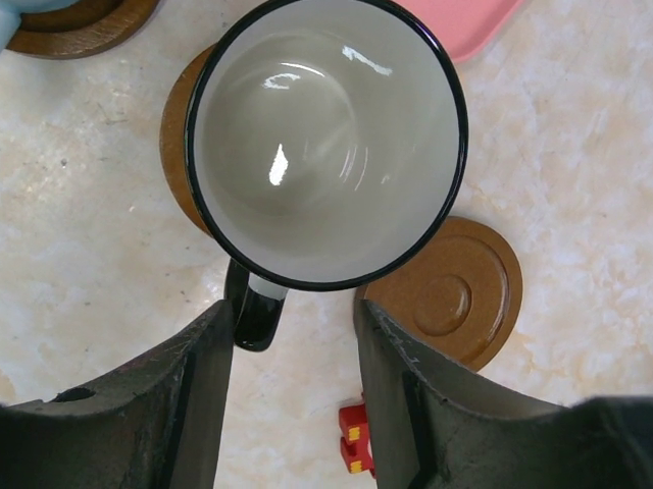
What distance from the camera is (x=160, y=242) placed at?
225mm

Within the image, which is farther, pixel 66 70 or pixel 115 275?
pixel 115 275

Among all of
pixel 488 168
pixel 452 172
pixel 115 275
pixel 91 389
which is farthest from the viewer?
pixel 488 168

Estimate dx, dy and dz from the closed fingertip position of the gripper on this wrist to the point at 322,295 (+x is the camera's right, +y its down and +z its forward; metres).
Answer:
(0.008, 0.009, 0.110)

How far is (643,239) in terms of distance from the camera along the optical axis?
316 mm

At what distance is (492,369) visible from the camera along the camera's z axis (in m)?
0.308

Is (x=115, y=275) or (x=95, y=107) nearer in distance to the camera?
(x=95, y=107)

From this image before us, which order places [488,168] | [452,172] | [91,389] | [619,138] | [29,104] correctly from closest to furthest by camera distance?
[91,389], [452,172], [29,104], [488,168], [619,138]

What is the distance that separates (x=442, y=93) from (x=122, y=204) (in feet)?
0.523

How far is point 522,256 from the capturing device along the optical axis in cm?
29.1

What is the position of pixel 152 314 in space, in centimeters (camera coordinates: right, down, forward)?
(-9.4, 3.8, 23.3)

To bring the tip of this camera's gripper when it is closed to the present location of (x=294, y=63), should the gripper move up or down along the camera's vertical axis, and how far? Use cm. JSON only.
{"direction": "up", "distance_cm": 8.3}

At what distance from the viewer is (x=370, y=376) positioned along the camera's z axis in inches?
4.67

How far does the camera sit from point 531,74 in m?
0.260

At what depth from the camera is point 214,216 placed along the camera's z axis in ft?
0.424

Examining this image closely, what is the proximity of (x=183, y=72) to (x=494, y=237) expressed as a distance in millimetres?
195

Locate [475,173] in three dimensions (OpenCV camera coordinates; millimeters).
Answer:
(89, -42, 266)

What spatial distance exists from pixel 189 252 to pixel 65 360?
8.7cm

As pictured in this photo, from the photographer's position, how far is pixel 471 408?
0.064 metres

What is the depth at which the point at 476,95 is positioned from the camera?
0.253 m

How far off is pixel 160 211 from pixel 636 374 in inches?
14.51

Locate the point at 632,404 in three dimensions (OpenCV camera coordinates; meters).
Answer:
(0.024, 0.012, 0.035)

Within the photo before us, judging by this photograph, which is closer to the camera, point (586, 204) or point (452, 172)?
point (452, 172)

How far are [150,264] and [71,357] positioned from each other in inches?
2.59

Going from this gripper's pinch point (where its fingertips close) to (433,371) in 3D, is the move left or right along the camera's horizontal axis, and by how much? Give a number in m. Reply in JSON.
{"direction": "right", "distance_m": 0.031}

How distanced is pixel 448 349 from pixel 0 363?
0.831ft

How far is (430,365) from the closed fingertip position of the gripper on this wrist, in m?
0.066
